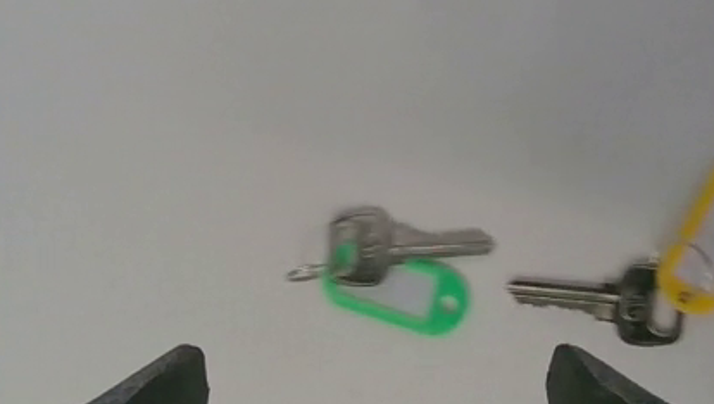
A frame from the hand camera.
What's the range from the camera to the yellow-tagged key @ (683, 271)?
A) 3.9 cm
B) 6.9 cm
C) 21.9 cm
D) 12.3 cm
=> C) 21.9 cm
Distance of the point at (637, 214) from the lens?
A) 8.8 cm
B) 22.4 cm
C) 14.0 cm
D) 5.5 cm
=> B) 22.4 cm
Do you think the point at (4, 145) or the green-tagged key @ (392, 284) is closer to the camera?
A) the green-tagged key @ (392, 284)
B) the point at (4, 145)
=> A) the green-tagged key @ (392, 284)
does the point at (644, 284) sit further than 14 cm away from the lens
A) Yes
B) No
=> A) Yes
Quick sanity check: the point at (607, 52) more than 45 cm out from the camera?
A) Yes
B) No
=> B) No
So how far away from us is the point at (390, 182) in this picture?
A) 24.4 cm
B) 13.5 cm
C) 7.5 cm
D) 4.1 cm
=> A) 24.4 cm
